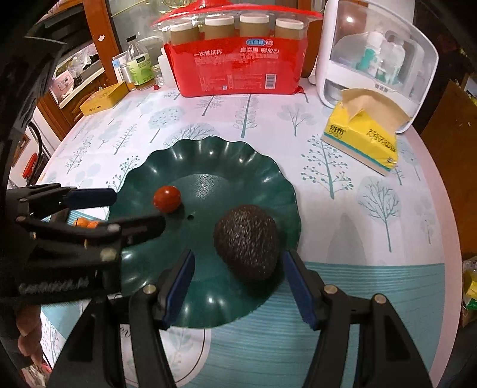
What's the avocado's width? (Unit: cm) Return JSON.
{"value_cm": 5.9}

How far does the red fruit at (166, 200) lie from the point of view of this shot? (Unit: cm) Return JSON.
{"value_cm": 20.1}

